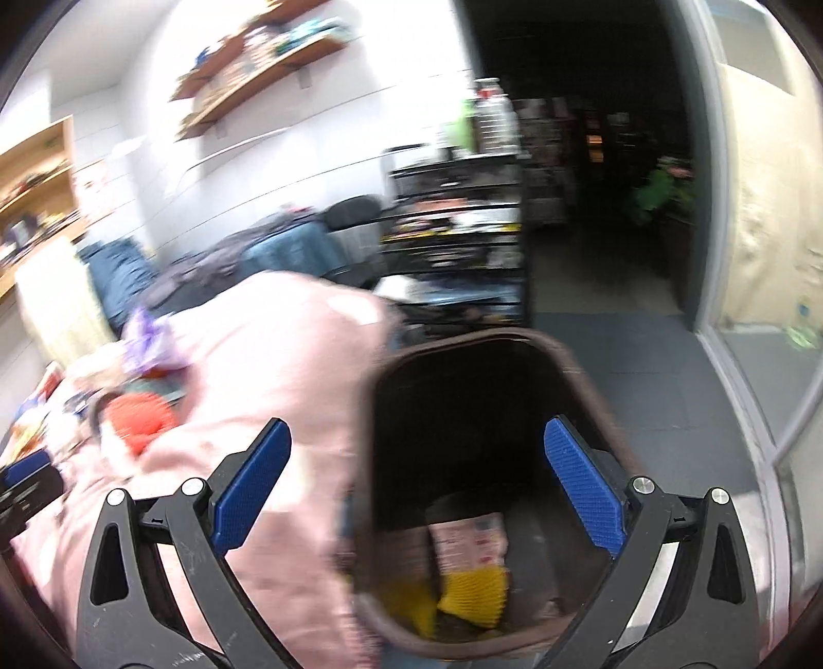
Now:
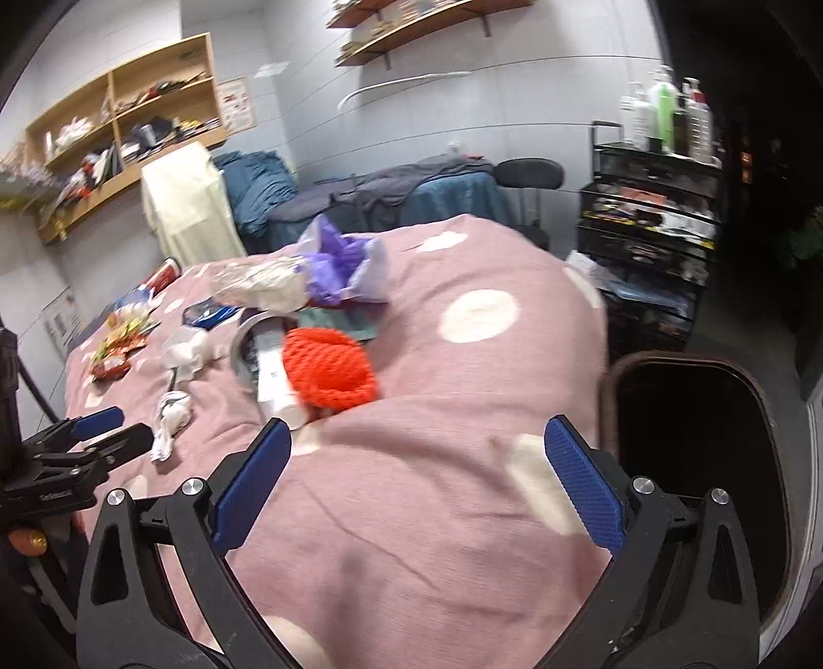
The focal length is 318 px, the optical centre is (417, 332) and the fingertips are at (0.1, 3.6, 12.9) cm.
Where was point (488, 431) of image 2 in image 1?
[205, 438]
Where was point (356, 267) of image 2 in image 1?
[155, 341]
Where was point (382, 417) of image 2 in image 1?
[158, 445]
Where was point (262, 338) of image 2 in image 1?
[105, 411]
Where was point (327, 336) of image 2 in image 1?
[137, 398]
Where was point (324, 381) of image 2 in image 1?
[132, 431]
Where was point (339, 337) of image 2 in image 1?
[145, 398]
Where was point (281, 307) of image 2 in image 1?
[109, 384]
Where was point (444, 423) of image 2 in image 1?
[187, 440]
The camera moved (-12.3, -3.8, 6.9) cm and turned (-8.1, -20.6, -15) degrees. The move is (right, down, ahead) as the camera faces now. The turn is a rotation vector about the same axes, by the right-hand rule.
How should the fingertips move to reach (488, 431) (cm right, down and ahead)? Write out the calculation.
In image 1: (205, 438)
Lens distortion: too large to triangulate
Depth by eye: about 15.5 cm
Right of the camera: about 3.7 cm
Down from the camera: about 5.1 cm
From the fingertips = (right, down, depth) - fingertips = (3.7, 5.1, 15.5) - (0.1, 3.6, 12.9) = (3.6, 1.5, 2.6) cm
Would the fingertips close on that exact spot? no
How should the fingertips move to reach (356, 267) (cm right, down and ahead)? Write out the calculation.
In image 1: (155, 341)
Lens distortion: too large to triangulate
Depth by eye: about 30.6 cm
Right of the camera: about -6.0 cm
Down from the camera: about -6.4 cm
From the fingertips = (right, down, depth) - fingertips = (-6.0, -6.4, 30.6) - (0.1, 3.6, 12.9) = (-6.1, -10.0, 17.7) cm
Would the fingertips close on that exact spot? no
